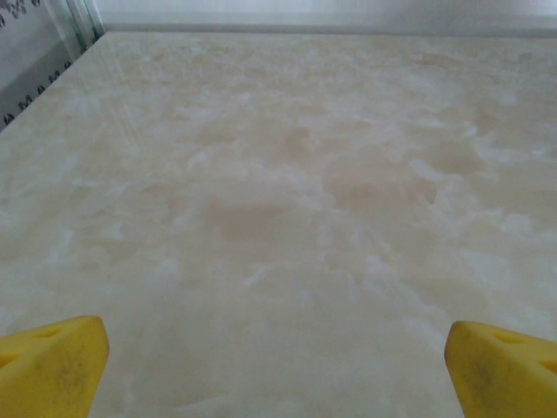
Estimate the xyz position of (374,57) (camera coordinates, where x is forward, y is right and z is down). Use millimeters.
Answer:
(338, 101, -154)

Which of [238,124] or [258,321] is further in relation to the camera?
[238,124]

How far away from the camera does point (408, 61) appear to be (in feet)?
1.08

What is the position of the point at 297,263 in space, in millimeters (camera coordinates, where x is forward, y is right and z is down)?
(186, 13, 28)

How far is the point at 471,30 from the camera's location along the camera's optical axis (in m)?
0.39

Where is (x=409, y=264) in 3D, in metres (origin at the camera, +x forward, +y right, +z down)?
(0.183, 0.073, 0.028)

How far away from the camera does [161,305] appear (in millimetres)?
173

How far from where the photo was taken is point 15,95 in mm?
356

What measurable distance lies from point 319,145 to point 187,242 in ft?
0.39

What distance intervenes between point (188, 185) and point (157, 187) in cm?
2.1

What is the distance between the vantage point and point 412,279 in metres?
0.18

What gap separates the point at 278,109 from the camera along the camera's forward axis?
28.6 centimetres

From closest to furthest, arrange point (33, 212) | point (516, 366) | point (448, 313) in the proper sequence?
point (516, 366) → point (448, 313) → point (33, 212)

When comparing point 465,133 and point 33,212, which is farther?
point 465,133

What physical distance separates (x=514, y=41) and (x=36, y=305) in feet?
1.53

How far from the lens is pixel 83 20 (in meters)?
0.42

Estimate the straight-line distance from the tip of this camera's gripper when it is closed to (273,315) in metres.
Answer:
0.07

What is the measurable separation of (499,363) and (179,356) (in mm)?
128

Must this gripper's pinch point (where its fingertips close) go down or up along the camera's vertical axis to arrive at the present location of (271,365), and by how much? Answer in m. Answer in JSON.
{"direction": "down", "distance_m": 0.034}

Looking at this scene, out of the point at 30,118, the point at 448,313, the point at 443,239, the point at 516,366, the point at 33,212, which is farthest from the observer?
the point at 30,118

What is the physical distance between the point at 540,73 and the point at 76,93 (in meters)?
0.43

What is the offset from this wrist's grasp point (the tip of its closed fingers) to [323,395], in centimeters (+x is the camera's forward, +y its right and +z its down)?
(4.9, 2.0, 4.3)

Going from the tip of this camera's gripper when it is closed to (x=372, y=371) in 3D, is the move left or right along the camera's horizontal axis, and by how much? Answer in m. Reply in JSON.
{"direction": "right", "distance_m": 0.043}

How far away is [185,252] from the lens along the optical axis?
0.19 meters

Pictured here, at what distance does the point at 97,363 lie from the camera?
0.296 ft

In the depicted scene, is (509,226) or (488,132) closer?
(509,226)
